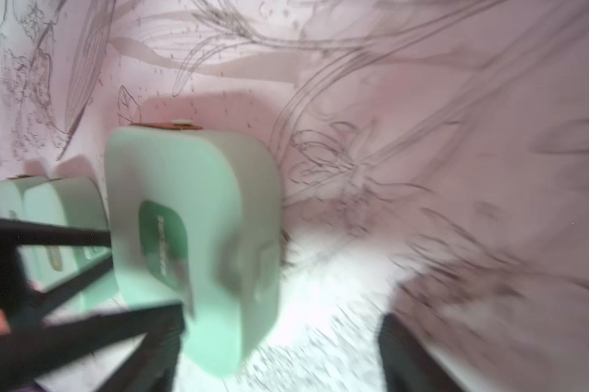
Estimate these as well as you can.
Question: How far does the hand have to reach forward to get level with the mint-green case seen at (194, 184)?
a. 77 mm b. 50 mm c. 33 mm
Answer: c

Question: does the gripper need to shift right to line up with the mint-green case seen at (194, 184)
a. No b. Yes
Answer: a

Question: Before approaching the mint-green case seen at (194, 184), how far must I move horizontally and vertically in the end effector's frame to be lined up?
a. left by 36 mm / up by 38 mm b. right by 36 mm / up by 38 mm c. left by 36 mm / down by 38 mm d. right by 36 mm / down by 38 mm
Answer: a

